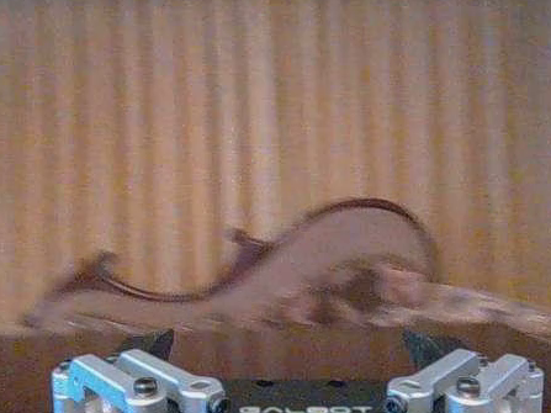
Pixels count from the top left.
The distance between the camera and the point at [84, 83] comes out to 255 cm.
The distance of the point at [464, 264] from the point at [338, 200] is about 74 cm.
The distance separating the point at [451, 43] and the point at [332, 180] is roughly 96 cm.
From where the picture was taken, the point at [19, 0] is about 257 cm away.
